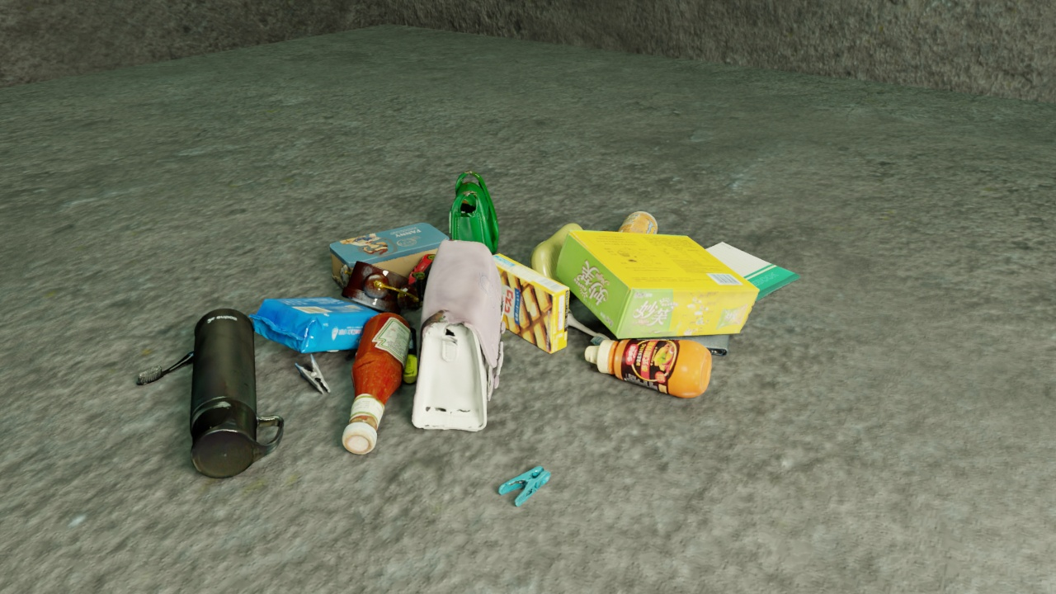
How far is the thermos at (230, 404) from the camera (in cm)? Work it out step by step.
Opposite edges: (230, 308), (229, 477)
Actual size across the view: about 18.6 cm
Size in pixels = sqrt((230 - 229)^2 + (477 - 308)^2) = 169 px
Focal length: about 760 px
Depth = focal length * actual size / size in pixels = 760 * 18.6 / 169 = 83.6 cm
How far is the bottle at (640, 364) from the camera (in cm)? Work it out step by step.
Opposite edges: (584, 357), (711, 370)
Actual size across the view: about 15.1 cm
Size in pixels = sqrt((711 - 584)^2 + (370 - 357)^2) = 128 px
Depth = focal length * actual size / size in pixels = 760 * 15.1 / 128 = 89.7 cm
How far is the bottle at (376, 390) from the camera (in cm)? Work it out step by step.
Opposite edges: (390, 312), (359, 454)
Actual size across the view: about 16.4 cm
Size in pixels = sqrt((390 - 359)^2 + (454 - 312)^2) = 145 px
Depth = focal length * actual size / size in pixels = 760 * 16.4 / 145 = 86.0 cm
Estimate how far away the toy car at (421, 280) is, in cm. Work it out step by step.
Opposite edges: (431, 253), (418, 302)
Actual size across the view: about 7.2 cm
Size in pixels = sqrt((431 - 418)^2 + (302 - 253)^2) = 51 px
Depth = focal length * actual size / size in pixels = 760 * 7.2 / 51 = 107.3 cm
